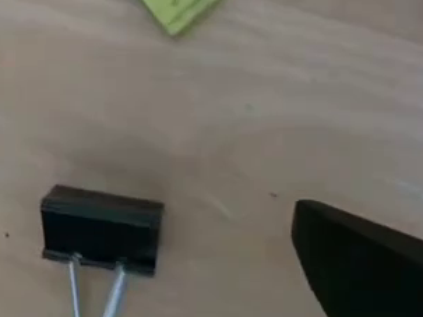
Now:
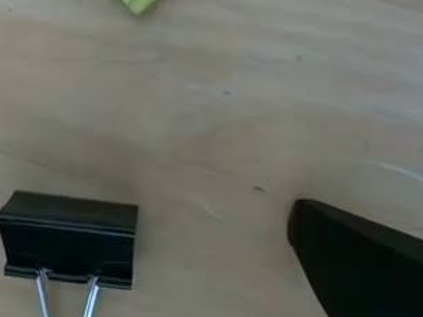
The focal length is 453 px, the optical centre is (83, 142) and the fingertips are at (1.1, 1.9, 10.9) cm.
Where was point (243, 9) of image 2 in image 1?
[267, 35]
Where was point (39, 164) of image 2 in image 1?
[79, 163]
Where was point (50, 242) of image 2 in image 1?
[85, 230]
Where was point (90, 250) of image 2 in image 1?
[119, 239]
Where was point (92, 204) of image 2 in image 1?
[123, 200]
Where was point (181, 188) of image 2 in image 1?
[203, 190]
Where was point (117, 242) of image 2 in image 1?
[145, 233]
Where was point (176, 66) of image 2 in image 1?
[205, 83]
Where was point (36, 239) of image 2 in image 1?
[73, 227]
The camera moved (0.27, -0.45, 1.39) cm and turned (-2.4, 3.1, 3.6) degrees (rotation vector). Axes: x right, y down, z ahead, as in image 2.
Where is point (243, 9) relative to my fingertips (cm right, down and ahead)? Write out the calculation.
Match in image 1: (267, 35)
Lens distortion: small
Without the rotation = (267, 35) rotated by (2.4, -3.1, -3.6) degrees = (233, 7)
Disparity in x = 233 - 243 = -10 px
Pixels from centre = 233 - 83 = 150 px
Depth = (focal length * move right - pixels from centre * move ahead) / disparity = (453 * 0.27 - 150 * 1.39) / (-10) = (122.31 - 208.5) / (-10) = -86.19 / (-10) = 8.6 cm
Right of the camera = (x - centre x) * depth / focal length = (243 - 83) * 8.6 / 453 = 3.0 cm
Down from the camera = (y - centre y) * depth / focal length = (9 - 142) * 8.6 / 453 = -2.5 cm
From the fingertips = (right, down, depth) - fingertips = (3.0, -2.5, 8.6) - (1.1, 1.9, 10.9) = (1.9, -4.4, -2.3) cm
Between the fingers? no
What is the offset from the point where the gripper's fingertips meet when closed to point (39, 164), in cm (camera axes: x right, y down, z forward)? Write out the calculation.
Match in image 1: (79, 163)
Lens distortion: small
Without the rotation = (79, 163) rotated by (2.4, -3.1, -3.6) degrees = (55, 145)
Disparity in y = 145 - 164 = -19 px
Pixels from centre = 145 - 142 = 3 px
Depth = (focal length * move down - pixels from centre * move ahead) / disparity = (453 * (-0.45) - 3 * 1.39) / (-19) = (-203.85 - 4.17) / (-19) = -208.02 / (-19) = 10.9 cm
Right of the camera = (x - centre x) * depth / focal length = (39 - 83) * 10.9 / 453 = -1.1 cm
Down from the camera = (y - centre y) * depth / focal length = (164 - 142) * 10.9 / 453 = 0.5 cm
From the fingertips = (right, down, depth) - fingertips = (-1.1, 0.5, 10.9) - (1.1, 1.9, 10.9) = (-2.2, -1.4, 0.0) cm
Between the fingers? maybe
